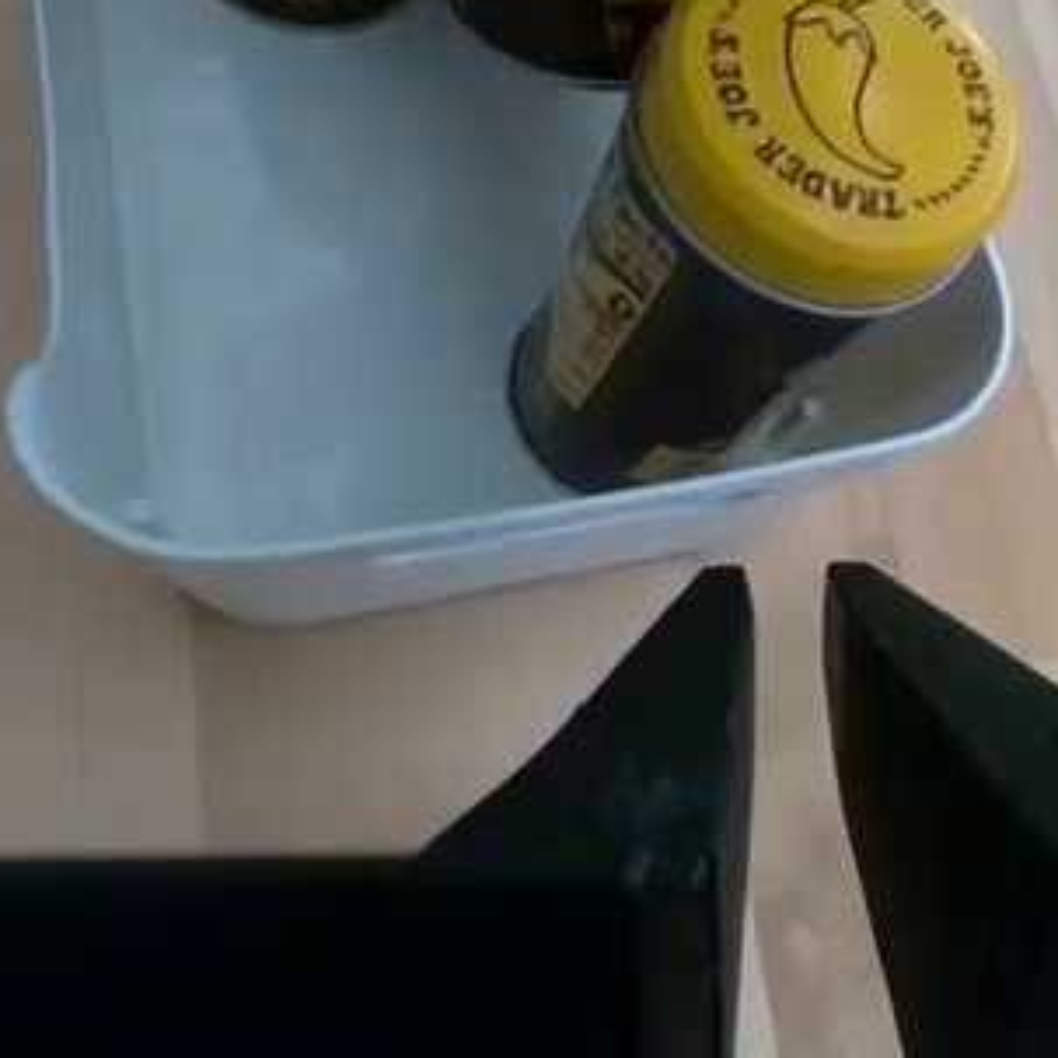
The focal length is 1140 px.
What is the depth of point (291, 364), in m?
0.224
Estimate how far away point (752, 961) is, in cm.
21.1
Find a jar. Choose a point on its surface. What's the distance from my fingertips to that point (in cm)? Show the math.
Where the fingertips would meet: at (777, 621), depth: about 10.9 cm
Jar: at (815, 155), depth: about 13.7 cm
Ahead = object depth - fingertip depth = 13.7 - 10.9 = 2.8 cm
Right of the fingertips: about 0.7 cm
Down from the fingertips: about -5.1 cm
Distance = sqrt(ahead^2 + right^2 + down^2) = sqrt(2.8^2 + 0.7^2 + (-5.1)^2) = 5.9 cm
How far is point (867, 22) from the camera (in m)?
0.146
